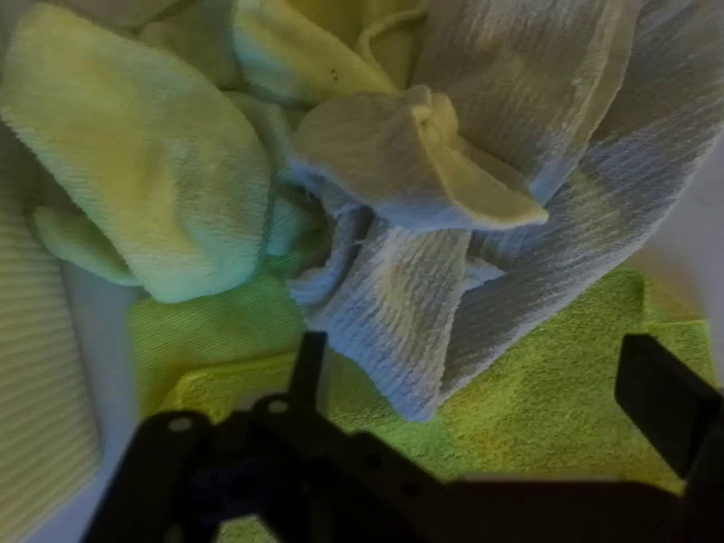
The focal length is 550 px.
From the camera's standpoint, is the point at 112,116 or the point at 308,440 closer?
the point at 308,440

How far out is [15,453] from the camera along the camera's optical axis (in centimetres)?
24.3

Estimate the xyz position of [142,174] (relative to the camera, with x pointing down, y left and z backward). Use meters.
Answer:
(-0.043, 0.097, -0.247)

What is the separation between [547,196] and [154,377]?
0.223m

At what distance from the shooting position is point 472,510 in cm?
7.7

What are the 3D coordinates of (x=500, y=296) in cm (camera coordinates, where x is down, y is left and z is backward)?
(1.2, -6.6, -26.1)

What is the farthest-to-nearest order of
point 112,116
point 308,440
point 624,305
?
point 624,305 > point 112,116 > point 308,440

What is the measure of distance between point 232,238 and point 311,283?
4.5 cm

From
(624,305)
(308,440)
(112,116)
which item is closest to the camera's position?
(308,440)

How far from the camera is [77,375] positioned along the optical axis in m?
0.306

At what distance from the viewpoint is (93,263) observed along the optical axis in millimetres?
283

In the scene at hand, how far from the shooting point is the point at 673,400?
13.0 cm

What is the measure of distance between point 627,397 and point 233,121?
0.202 meters

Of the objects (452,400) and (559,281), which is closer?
(559,281)

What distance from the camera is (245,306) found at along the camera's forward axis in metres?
0.305

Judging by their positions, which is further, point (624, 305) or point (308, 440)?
point (624, 305)

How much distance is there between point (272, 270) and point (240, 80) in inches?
3.86

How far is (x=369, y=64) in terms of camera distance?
0.285 metres

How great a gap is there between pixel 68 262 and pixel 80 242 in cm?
4.1

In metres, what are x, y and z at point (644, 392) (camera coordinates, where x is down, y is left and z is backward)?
(0.032, -0.074, -0.144)

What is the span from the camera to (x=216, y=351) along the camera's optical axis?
0.302m

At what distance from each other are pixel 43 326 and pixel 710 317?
1.156 ft

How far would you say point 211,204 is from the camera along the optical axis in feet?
0.830
